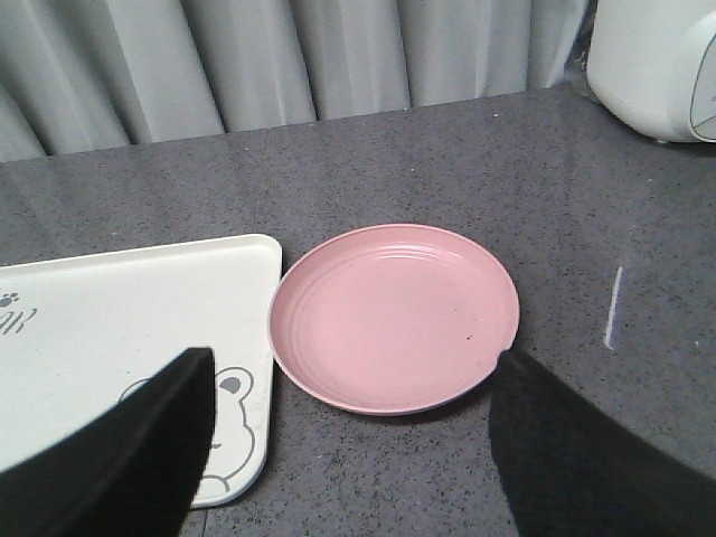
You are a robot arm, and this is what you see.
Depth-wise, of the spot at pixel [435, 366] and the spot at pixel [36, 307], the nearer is the spot at pixel [435, 366].
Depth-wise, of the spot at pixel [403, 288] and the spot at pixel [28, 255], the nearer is the spot at pixel [403, 288].
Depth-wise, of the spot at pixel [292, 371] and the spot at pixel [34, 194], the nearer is the spot at pixel [292, 371].
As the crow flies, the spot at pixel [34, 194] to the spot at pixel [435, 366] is fifty-seven centimetres.
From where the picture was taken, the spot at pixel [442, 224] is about fifty-five centimetres away.
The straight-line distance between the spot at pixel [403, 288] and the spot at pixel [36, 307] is thirty-five centimetres.
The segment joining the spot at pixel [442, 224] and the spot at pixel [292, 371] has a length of twenty-three centimetres.
